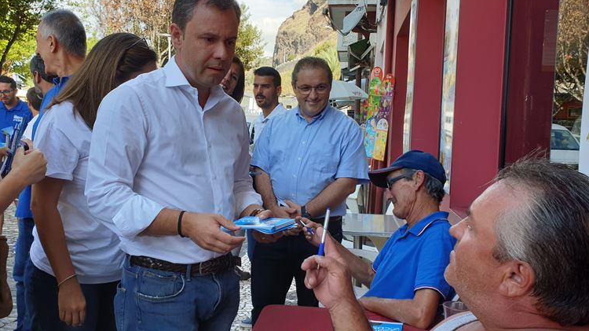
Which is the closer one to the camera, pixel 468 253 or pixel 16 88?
pixel 468 253

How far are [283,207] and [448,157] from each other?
3.74 ft

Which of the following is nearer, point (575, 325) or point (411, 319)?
point (575, 325)

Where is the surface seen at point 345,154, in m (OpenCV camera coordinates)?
(0.36, -0.08, 3.92)

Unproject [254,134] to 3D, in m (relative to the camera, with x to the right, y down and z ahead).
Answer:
(-0.55, -0.43, 7.50)

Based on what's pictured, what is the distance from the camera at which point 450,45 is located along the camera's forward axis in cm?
363

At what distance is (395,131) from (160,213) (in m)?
6.64

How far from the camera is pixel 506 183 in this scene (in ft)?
4.40

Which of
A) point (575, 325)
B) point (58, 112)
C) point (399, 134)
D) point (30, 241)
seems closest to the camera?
point (575, 325)

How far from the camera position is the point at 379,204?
9096mm

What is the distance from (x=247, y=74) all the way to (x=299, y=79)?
57105mm

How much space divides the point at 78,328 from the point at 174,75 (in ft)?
3.92

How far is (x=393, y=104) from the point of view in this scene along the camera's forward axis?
801cm

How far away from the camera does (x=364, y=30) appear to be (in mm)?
16835

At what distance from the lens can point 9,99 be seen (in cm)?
911

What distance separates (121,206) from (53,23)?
155cm

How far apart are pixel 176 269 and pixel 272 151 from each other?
2.24 meters

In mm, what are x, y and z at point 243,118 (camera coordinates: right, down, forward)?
(-225, -209, 2431)

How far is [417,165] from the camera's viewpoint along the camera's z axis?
266cm

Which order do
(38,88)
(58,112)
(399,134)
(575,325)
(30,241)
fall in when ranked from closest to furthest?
(575,325) → (58,112) → (30,241) → (38,88) → (399,134)

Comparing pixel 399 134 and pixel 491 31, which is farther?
pixel 399 134

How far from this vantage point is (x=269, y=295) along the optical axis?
3.81m

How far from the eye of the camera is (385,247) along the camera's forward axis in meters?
2.71
